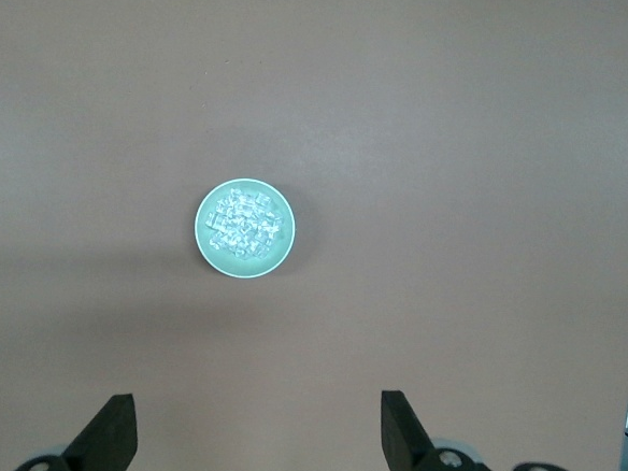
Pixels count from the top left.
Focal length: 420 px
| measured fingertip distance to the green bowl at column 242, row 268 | 0.427m. |
